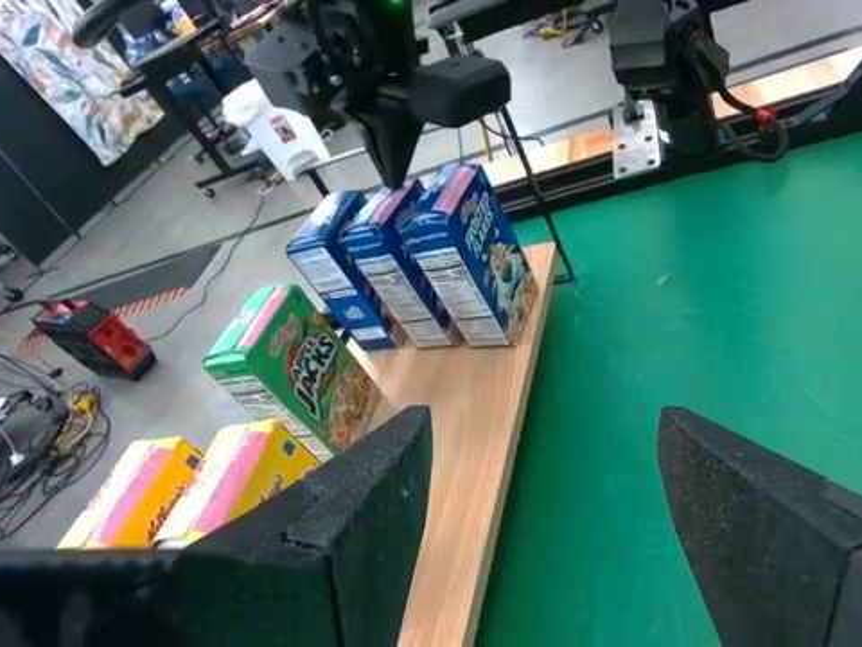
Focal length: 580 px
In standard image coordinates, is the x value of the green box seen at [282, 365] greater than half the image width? no
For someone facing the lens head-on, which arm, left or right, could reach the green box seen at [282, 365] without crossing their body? right
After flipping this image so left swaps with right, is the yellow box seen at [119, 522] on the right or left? right
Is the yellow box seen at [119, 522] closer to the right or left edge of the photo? left
